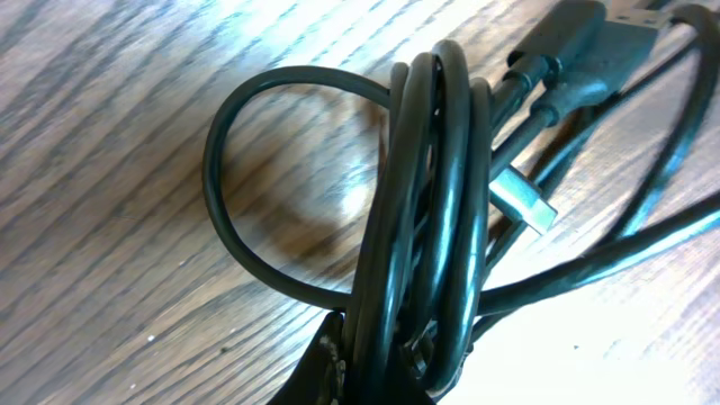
Who is nearer to the camera, the spot at pixel (423, 216) or the spot at pixel (262, 349)? Answer: The spot at pixel (423, 216)
Would you say the spot at pixel (276, 110) is behind the spot at pixel (591, 161), depth-wise, from the camera's view? True or false? Answer: False
Tell me the distance from the viewpoint to the spot at pixel (298, 136). Answer: 11.7 cm
I'm wondering how far the spot at pixel (129, 86) is from the spot at pixel (298, 136). Answer: 4.9 cm
distance from camera to the spot at pixel (129, 86)? Answer: 10.1 cm
